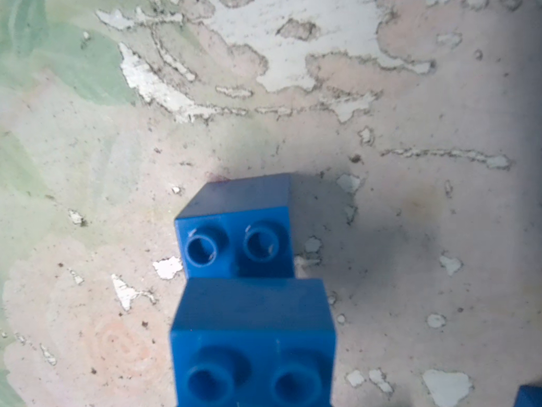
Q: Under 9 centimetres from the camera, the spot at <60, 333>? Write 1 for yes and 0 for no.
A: 0
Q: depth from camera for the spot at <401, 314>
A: Maybe 14.3 centimetres.
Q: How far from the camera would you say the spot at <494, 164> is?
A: I'd estimate 12.6 centimetres.
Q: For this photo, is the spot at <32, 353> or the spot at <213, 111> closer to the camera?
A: I'd say the spot at <213, 111>.
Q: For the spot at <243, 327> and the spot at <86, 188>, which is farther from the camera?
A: The spot at <86, 188> is more distant.
